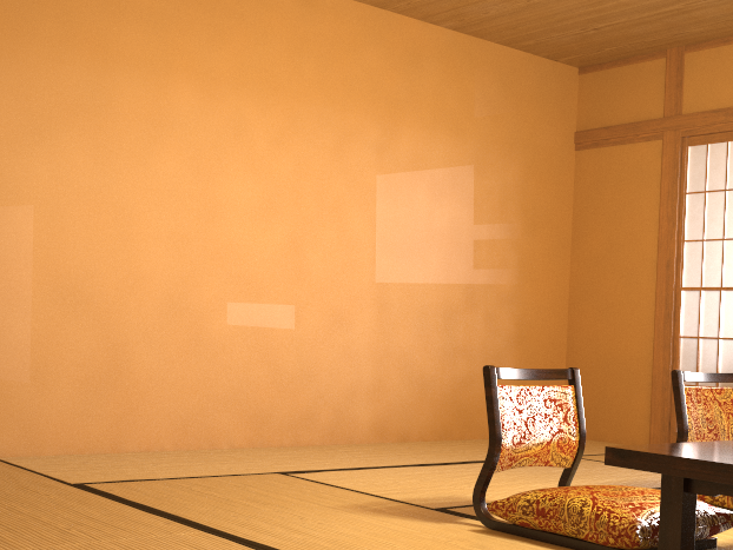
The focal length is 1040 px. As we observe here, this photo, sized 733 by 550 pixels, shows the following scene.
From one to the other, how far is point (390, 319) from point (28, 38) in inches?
100

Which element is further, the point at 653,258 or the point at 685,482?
the point at 653,258

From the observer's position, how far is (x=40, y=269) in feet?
15.5

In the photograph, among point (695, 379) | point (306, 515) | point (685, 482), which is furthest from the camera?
point (695, 379)

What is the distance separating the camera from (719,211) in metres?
10.0

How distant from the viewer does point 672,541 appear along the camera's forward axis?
282 centimetres

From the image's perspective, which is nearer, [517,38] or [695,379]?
[695,379]

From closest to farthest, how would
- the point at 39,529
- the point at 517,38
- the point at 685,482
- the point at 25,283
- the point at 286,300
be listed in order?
the point at 685,482, the point at 39,529, the point at 25,283, the point at 286,300, the point at 517,38

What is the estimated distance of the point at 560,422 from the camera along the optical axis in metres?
3.74

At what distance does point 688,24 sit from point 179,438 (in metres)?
3.73

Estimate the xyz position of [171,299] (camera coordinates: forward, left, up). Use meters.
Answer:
(5.15, 0.97, -0.12)

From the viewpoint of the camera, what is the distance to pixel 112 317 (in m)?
4.94

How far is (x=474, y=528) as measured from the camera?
3.49 m

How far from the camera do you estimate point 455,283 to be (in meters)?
6.45

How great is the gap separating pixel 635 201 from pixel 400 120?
67.4 inches

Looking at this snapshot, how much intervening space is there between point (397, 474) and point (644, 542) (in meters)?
1.81

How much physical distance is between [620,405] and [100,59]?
389 centimetres

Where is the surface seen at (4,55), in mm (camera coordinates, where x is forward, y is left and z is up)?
(4622, 1613, 976)

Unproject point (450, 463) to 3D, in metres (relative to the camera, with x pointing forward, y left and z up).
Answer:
(5.25, -0.42, -0.95)

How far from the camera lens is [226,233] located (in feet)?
17.6

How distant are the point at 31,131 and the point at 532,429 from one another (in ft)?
8.61

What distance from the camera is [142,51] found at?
5.07m

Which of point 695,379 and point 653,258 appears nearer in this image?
point 695,379
